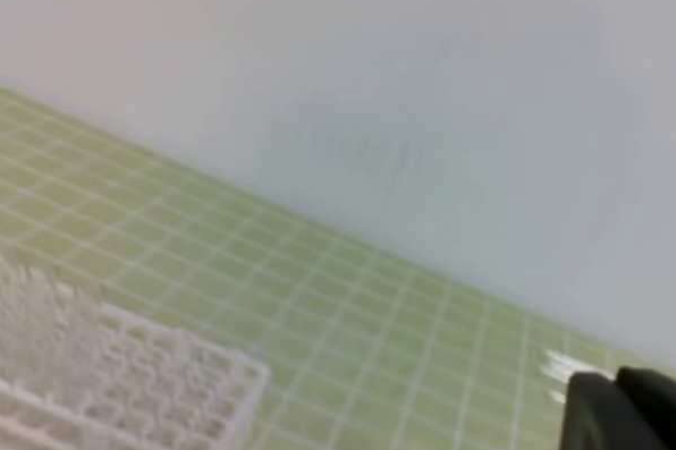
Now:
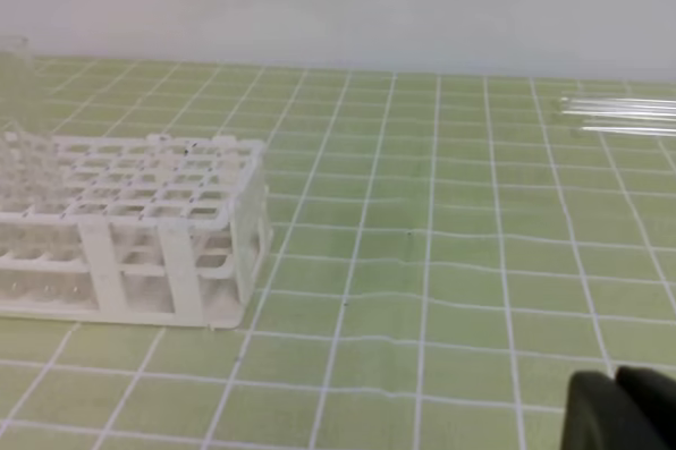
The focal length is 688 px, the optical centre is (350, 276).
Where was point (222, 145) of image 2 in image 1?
[236, 360]
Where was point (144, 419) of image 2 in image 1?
out of view
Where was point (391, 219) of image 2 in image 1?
[357, 448]
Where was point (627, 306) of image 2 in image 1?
out of view
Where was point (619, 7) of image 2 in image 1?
[623, 281]
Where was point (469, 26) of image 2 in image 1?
[489, 248]
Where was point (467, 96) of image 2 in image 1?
[467, 316]
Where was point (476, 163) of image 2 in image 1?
[450, 404]
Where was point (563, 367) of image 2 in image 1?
out of view
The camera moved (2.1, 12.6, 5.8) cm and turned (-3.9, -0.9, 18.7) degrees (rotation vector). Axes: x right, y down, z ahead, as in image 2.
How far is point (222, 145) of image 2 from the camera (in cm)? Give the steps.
Match in image 1: (236, 360)
Lens distortion: small
Corrected for the turn = (236, 360) rotated by (3.9, 0.9, -18.7) degrees = (273, 343)
Disparity in y = 343 - 145 = 198 px
Pixels from centre = 343 - 276 = 67 px
Depth = (focal length * move down - pixels from centre * move ahead) / disparity = (688 * 12.6 - 67 * 5.8) / 198 = (8668.8 - 388.6) / 198 = 8280.2 / 198 = 41.8 cm
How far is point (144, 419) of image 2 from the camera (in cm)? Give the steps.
Match in image 1: out of view, so can't triangulate
Depth ≈ 31.8 cm
